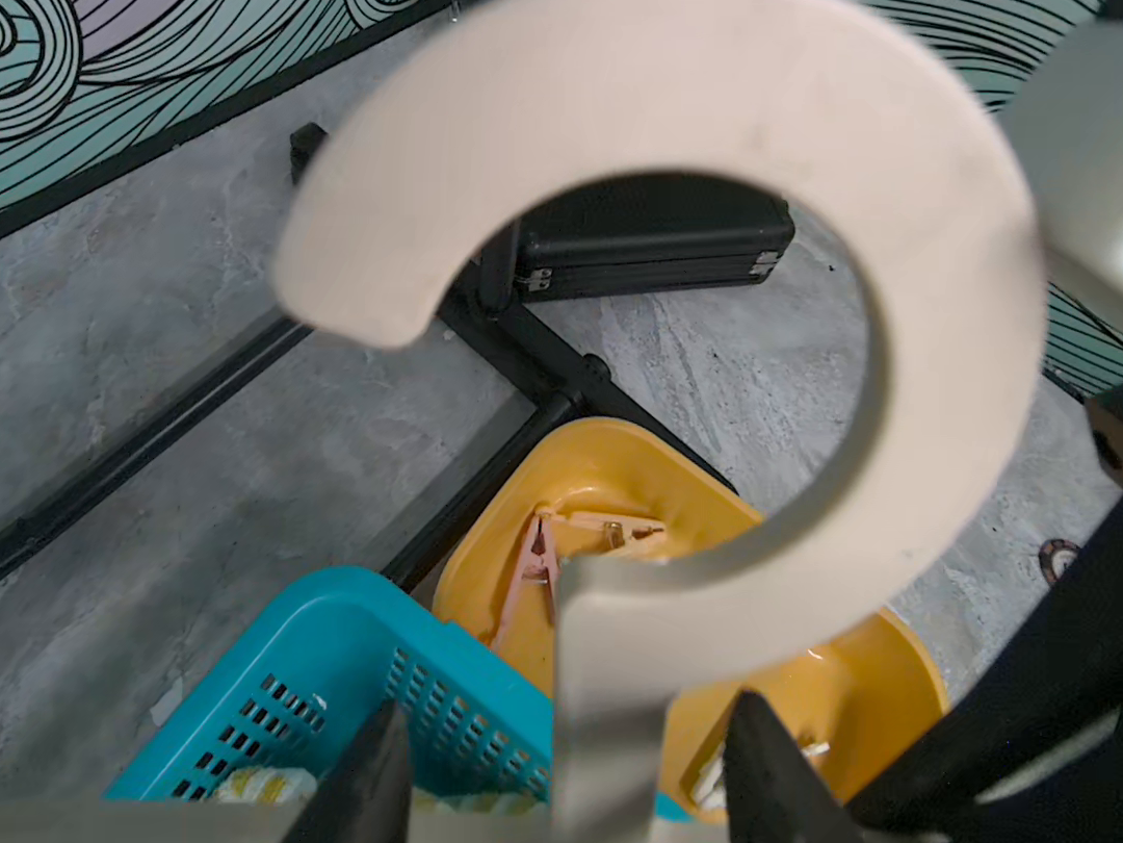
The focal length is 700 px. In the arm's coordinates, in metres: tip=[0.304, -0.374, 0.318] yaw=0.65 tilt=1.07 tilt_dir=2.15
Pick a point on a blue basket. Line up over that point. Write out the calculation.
Blue basket: pixel (342, 647)
Where the gripper would land: (569, 716)
Error right in the image ≈ -0.069 m
Error up in the image ≈ 0.050 m
Image right, in the arm's axes = (cos(yaw), sin(yaw)) = (cos(0.65), sin(0.65)) = (0.796, 0.605)
Image up, in the arm's axes = (-sin(yaw), cos(yaw)) = (-0.605, 0.796)
Move = error right × image right + error up × image up = -0.069 × (0.796, 0.605) + 0.050 × (-0.605, 0.796) = (-0.085, -0.002) m
Target = tip + move = (0.304, -0.374) + (-0.085, -0.002) = (0.219, -0.376) m
Distance to move = √((-0.085)² + (-0.002)²) = 0.085 m
Lined up already (within 0.02 m)? 0.085 ≥ 0.02, so no
